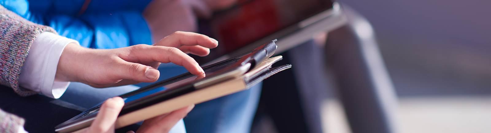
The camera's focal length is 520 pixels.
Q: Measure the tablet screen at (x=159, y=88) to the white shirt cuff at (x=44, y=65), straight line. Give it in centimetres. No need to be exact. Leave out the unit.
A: 13
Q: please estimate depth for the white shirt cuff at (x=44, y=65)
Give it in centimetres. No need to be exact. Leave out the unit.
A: 59
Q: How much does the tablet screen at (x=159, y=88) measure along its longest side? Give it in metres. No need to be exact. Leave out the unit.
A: 0.18
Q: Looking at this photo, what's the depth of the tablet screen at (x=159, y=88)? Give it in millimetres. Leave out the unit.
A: 576
